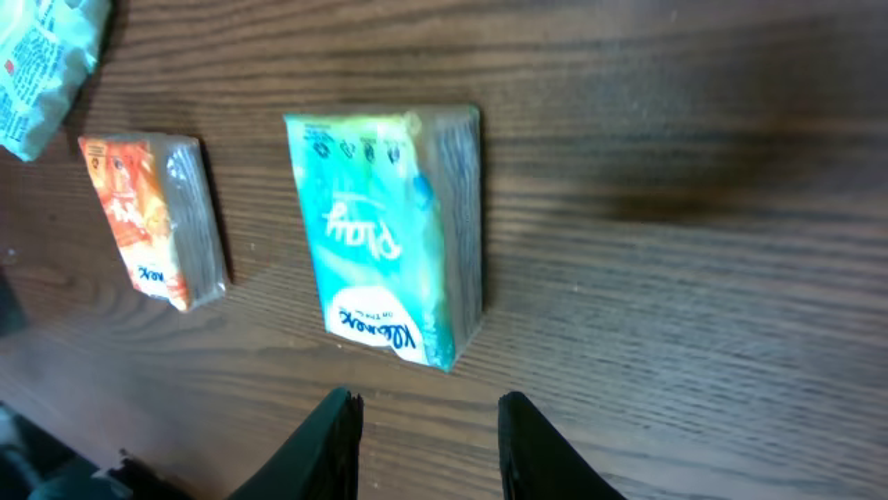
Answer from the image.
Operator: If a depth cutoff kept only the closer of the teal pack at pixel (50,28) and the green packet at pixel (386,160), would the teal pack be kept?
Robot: No.
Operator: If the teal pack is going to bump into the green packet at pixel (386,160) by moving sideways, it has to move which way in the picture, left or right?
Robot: Right.
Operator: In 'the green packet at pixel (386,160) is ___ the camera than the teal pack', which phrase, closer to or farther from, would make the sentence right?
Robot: Closer to.
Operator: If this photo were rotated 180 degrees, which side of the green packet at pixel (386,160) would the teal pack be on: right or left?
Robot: Right.
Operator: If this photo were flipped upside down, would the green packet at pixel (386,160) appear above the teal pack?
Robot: Yes.
